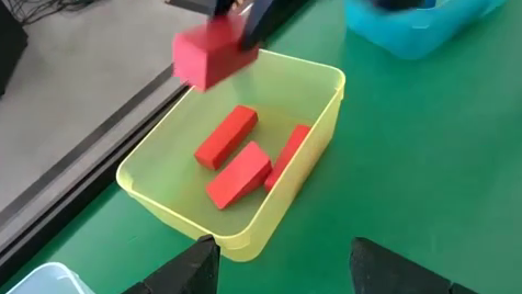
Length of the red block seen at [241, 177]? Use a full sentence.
The object referred to as the red block seen at [241, 177] is roughly 0.064 m long.
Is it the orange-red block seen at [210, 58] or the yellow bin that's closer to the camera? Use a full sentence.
Looking at the orange-red block seen at [210, 58] and the yellow bin, the camera sits closer to the orange-red block.
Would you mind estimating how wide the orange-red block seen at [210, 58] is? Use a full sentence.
The span of the orange-red block seen at [210, 58] from edge to edge is 0.049 m.
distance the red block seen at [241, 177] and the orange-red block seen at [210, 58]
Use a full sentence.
Taking depth into account, the red block seen at [241, 177] and the orange-red block seen at [210, 58] are 0.124 m apart.
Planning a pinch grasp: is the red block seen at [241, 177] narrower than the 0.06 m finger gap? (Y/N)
Y.
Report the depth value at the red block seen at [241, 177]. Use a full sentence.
The photo places the red block seen at [241, 177] at a depth of 0.321 m.
